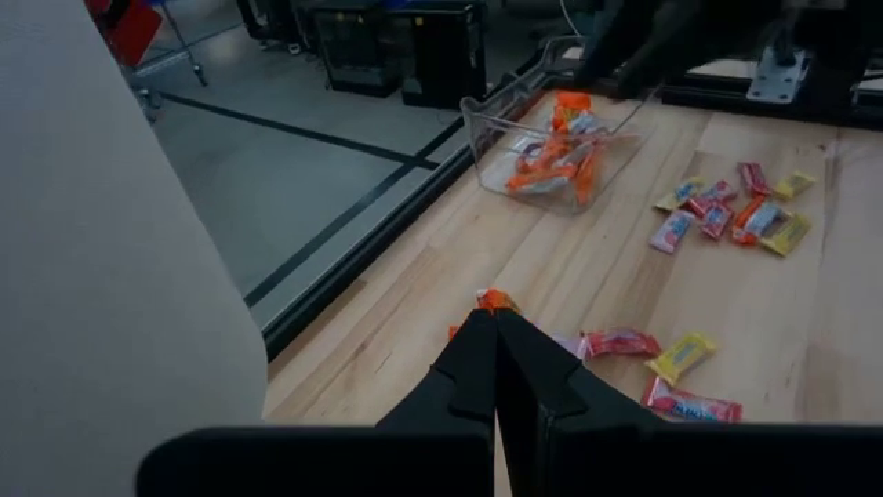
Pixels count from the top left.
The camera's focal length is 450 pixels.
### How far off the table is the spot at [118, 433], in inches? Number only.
8.7

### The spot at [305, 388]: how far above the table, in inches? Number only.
0.0

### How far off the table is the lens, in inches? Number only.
12.9

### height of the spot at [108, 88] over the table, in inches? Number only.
11.4

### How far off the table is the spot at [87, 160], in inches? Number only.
11.1

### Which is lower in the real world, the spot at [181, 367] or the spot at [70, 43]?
spot at [181, 367]

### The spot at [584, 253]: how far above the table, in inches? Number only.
0.0

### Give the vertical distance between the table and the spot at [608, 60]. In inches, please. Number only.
8.4

